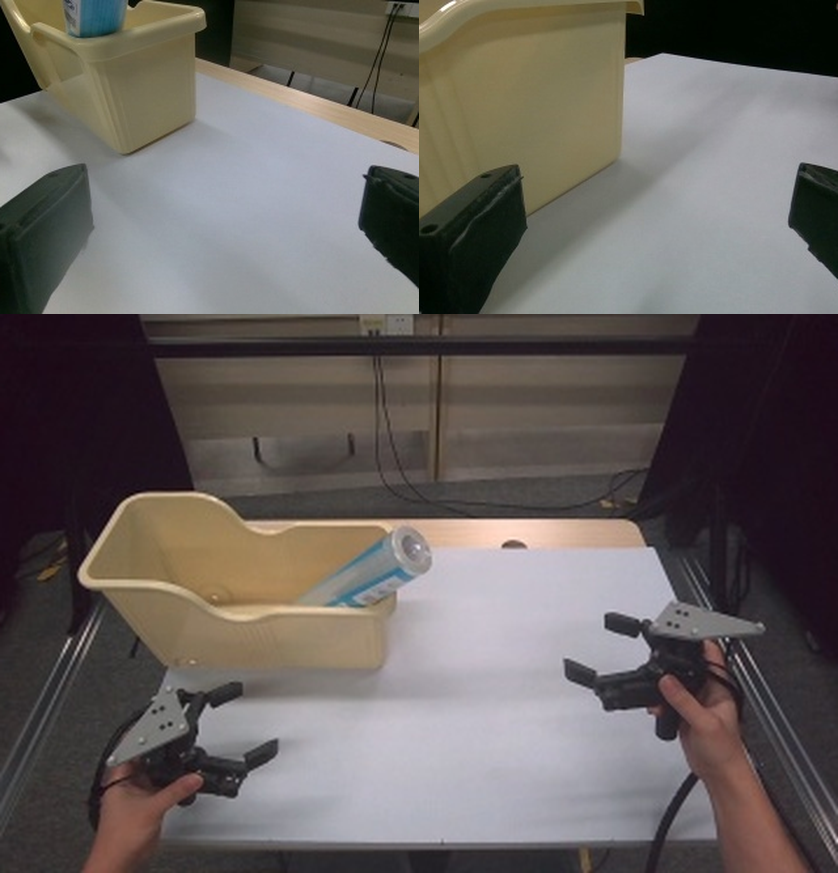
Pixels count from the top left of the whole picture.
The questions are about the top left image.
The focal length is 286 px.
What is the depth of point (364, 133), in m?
0.423
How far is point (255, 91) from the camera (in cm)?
54.8
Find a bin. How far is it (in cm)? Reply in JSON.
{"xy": [126, 79], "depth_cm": 31.5}
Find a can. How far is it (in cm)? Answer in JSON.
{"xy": [95, 16], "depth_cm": 26.1}
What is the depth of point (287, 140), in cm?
38.3
